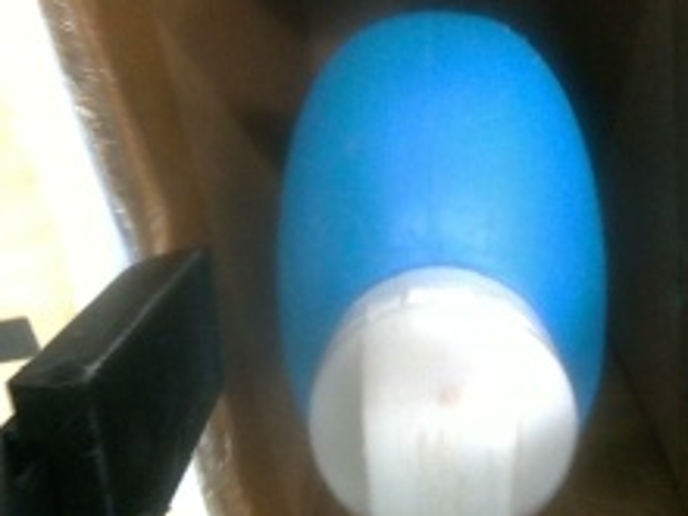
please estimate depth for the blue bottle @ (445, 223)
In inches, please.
About 3.7 in from the camera.
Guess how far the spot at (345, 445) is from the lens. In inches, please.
I'd say 3.3 in.
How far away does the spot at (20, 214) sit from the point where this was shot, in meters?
Looks like 0.313 m.
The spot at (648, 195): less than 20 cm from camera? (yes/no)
Yes.
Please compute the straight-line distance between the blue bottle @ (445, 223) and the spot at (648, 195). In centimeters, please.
It comes to 7.1 cm.
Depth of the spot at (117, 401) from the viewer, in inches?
Roughly 2.8 in from the viewpoint.
